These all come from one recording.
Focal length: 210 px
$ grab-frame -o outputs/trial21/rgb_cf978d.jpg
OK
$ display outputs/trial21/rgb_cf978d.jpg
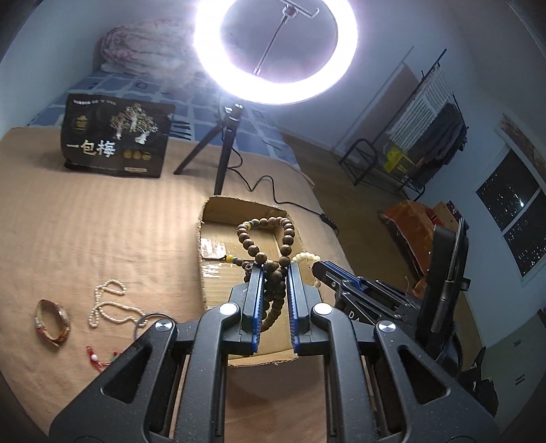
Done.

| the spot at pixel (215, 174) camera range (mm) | 477 |
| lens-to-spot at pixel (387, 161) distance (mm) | 1919 |
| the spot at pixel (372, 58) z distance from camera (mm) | 1360 |
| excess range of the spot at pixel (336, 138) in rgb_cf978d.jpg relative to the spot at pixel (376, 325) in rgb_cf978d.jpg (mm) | 1980 |
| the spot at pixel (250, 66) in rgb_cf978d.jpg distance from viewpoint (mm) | 272 |
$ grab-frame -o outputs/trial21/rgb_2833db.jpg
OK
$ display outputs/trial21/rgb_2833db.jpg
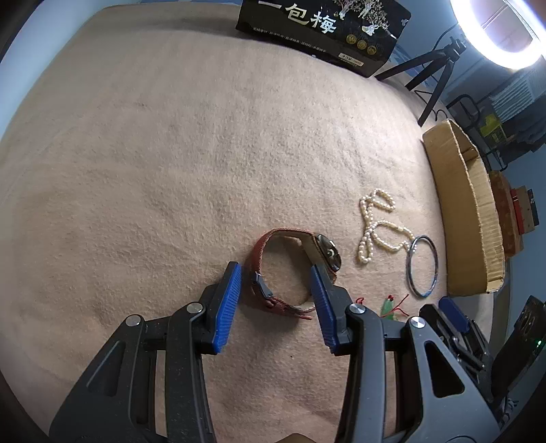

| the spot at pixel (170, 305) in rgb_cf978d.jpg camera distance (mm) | 246 |
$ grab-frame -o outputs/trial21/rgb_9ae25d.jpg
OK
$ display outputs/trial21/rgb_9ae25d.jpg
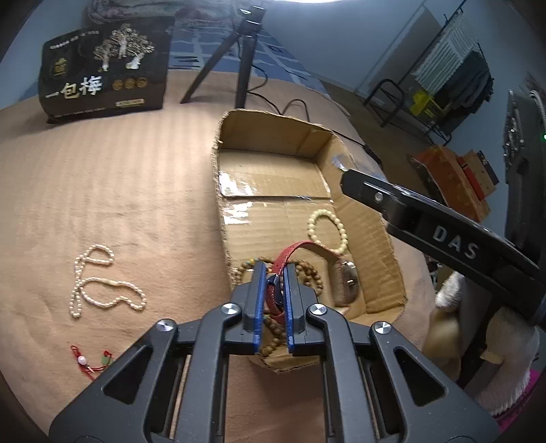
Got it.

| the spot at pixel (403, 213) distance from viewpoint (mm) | 74 |
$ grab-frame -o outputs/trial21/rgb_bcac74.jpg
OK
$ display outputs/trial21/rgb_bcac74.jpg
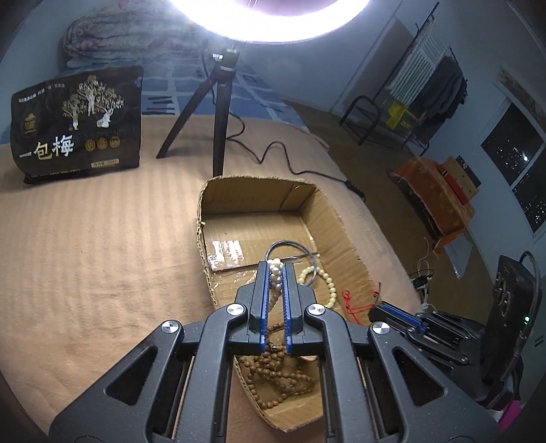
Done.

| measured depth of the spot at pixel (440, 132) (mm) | 1918 |
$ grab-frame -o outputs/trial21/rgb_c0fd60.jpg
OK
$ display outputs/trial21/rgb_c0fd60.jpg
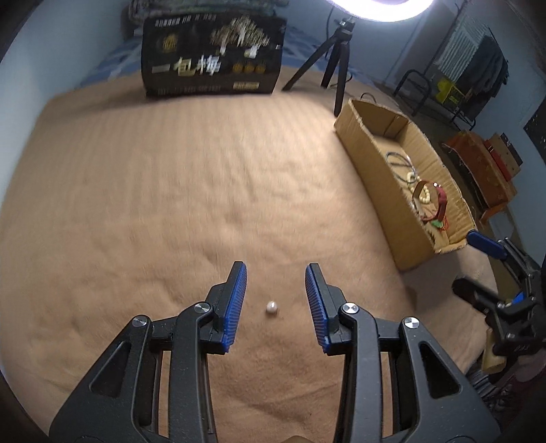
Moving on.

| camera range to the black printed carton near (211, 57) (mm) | 253 |
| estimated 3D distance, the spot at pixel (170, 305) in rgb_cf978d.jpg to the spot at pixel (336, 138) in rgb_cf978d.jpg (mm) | 2178 |
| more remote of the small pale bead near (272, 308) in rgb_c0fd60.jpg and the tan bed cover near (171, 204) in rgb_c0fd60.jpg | tan bed cover |
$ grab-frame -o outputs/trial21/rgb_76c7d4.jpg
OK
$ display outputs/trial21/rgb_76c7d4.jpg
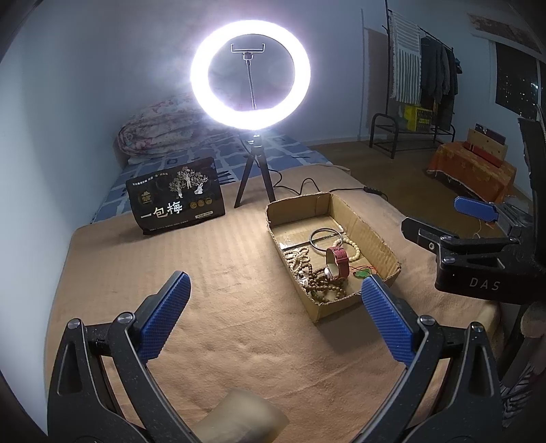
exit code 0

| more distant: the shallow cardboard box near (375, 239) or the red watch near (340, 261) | shallow cardboard box |
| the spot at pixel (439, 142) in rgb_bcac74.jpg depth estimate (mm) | 1999 |
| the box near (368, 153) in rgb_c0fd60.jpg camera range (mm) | 243 |
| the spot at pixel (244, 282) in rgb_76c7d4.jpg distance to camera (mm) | 366 |
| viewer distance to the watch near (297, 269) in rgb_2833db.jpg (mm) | 143 |
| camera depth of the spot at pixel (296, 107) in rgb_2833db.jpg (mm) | 189 |
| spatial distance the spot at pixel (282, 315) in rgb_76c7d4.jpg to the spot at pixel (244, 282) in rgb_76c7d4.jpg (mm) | 95 |
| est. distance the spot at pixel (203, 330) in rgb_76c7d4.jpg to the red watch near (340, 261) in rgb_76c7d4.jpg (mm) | 244 |
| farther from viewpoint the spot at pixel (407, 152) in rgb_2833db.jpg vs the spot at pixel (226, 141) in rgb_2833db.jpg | spot at pixel (407, 152) in rgb_2833db.jpg |
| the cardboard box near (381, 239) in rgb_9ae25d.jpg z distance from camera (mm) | 220 |
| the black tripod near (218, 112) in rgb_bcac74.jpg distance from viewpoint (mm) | 251 |
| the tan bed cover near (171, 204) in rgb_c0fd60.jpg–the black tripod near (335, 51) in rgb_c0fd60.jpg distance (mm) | 406 |
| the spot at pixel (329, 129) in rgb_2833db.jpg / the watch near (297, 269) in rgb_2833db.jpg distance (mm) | 139 |
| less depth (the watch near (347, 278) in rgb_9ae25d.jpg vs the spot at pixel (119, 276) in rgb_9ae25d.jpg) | spot at pixel (119, 276) in rgb_9ae25d.jpg |
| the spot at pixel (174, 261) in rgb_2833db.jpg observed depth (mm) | 118 |
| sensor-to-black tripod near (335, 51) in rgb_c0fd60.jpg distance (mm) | 312 |
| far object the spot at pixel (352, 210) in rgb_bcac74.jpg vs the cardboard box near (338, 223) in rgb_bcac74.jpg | spot at pixel (352, 210) in rgb_bcac74.jpg |
